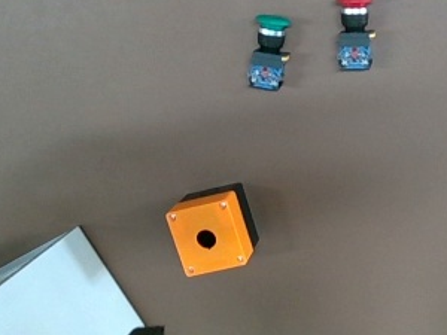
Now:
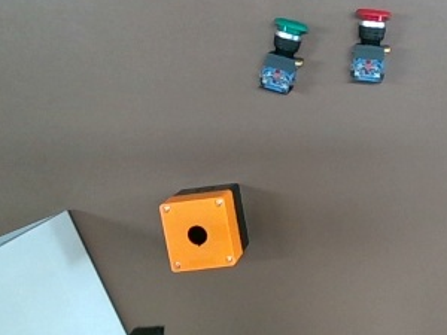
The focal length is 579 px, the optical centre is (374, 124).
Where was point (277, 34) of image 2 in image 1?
[260, 32]
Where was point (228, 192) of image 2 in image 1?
[232, 194]
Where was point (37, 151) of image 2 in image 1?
[42, 171]
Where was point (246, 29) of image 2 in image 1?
[229, 29]
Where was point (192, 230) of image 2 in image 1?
[201, 234]
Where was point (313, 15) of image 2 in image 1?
[294, 8]
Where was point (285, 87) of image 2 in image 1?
[274, 83]
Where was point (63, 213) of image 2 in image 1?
[75, 230]
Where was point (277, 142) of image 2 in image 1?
[274, 138]
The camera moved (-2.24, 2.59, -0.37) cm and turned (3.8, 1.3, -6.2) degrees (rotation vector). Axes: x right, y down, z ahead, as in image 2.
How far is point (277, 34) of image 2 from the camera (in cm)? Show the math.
Same point in image 1: (260, 32)
Lens distortion: small
Corrected for the turn = (260, 32) rotated by (-3.8, -1.3, 6.2) degrees = (256, 58)
Parallax in y = 58 − 34 = 24 px
Pixels from centre = 58 − 124 = -66 px
Depth = (focal length × move down − pixels from centre × move ahead) ÷ parallax = (579 × 2.59 − (-66) × (-0.37)) ÷ 24 = (1499.61 − 24.42) ÷ 24 = 1475.19 ÷ 24 = 61.5 cm
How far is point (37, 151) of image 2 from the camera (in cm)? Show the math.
Same point in image 1: (42, 171)
Lens distortion: small
Corrected for the turn = (42, 171) rotated by (-3.8, -1.3, 6.2) degrees = (17, 173)
Parallax in y = 173 − 151 = 22 px
Pixels from centre = 173 − 124 = 49 px
Depth = (focal length × move down − pixels from centre × move ahead) ÷ parallax = (579 × 2.59 − 49 × (-0.37)) ÷ 22 = (1499.61 − (-18.13)) ÷ 22 = 1517.74 ÷ 22 = 69.0 cm
